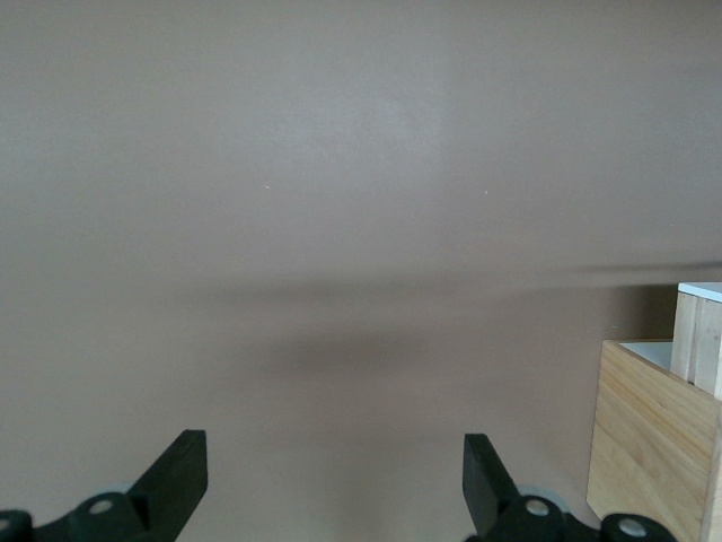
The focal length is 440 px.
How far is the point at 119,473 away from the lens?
24.40 inches

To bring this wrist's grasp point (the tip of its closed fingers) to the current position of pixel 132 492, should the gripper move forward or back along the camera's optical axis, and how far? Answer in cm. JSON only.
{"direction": "back", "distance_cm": 4.7}

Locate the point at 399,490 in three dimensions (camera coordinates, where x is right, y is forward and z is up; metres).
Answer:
(0.052, 0.641, -0.316)

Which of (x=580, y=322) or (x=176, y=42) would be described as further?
(x=580, y=322)

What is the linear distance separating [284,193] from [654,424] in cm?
52.4

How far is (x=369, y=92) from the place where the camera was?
527mm

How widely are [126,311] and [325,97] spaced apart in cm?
37.5

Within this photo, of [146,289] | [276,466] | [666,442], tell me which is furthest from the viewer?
[276,466]

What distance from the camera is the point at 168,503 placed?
0.403 ft

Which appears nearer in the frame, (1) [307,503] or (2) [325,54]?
(2) [325,54]

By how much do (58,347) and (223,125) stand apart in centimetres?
36.8

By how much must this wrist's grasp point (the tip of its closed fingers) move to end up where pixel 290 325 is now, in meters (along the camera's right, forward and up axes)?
(-0.088, 0.418, -0.004)

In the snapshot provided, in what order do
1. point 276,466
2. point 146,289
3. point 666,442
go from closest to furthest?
point 666,442 < point 146,289 < point 276,466

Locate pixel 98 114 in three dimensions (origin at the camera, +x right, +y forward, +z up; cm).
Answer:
(-31.9, 52.0, 19.4)

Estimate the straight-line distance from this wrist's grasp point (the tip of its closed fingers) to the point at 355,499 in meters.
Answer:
0.55

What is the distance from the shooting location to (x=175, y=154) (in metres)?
0.53

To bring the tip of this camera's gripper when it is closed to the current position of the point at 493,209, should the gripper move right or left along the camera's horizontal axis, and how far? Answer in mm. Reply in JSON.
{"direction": "right", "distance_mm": 176}

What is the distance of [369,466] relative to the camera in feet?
2.07

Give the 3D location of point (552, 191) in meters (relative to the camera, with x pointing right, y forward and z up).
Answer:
(0.242, 0.560, 0.109)

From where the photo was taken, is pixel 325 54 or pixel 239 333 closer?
pixel 325 54

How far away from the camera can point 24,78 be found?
0.51m

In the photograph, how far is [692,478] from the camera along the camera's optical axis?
45.8 centimetres

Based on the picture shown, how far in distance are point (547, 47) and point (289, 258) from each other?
408 millimetres

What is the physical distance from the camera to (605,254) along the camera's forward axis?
0.58m

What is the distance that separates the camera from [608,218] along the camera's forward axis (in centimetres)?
57.2

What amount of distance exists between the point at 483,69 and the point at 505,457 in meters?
0.53

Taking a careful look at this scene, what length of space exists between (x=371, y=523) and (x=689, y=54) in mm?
761
